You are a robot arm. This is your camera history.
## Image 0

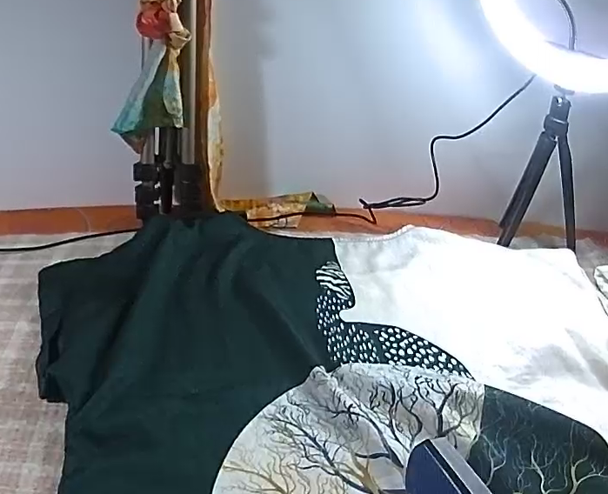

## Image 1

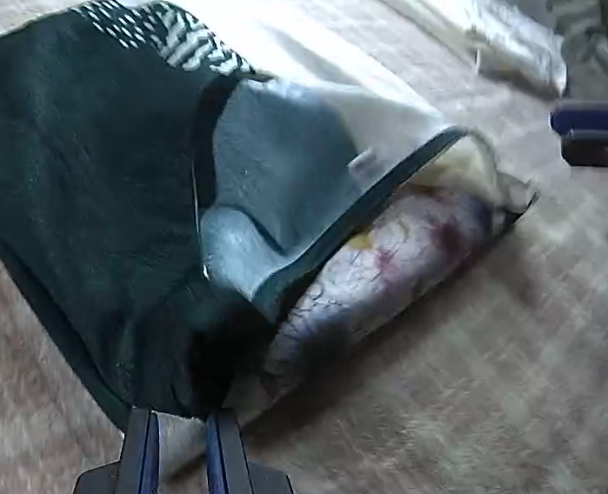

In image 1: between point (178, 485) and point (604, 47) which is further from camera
Point (604, 47)
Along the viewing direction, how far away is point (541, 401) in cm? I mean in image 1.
~22.7 centimeters
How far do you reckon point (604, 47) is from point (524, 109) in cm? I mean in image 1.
~43.1 centimeters
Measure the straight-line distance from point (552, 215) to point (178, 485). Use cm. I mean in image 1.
~30.5 centimeters
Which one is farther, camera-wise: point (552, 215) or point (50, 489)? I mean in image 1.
Point (552, 215)
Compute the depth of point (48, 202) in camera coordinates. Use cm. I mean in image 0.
~60.2 centimeters
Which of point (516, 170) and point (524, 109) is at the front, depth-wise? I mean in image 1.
Point (516, 170)
